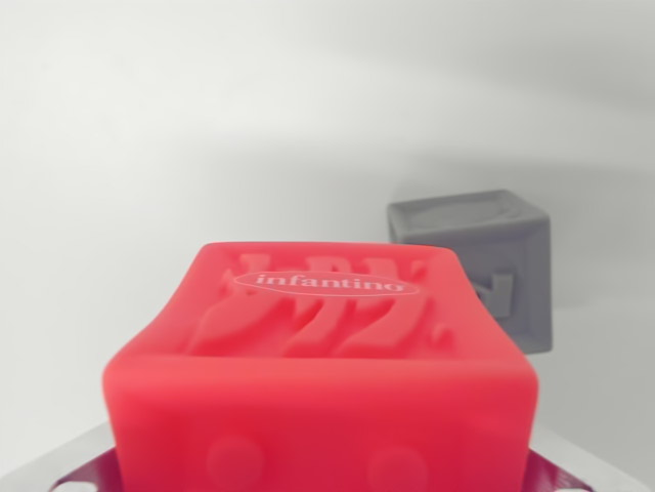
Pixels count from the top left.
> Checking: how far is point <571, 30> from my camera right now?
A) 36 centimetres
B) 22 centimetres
B
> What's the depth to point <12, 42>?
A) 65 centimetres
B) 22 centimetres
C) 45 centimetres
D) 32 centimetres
B
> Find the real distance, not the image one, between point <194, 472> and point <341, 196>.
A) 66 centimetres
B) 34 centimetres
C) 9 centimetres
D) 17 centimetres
D
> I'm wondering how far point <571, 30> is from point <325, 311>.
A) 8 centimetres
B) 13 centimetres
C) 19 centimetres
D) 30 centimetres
C
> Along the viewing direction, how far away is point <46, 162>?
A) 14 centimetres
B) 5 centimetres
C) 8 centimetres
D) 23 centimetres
D
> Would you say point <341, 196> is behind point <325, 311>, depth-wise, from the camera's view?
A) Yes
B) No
A
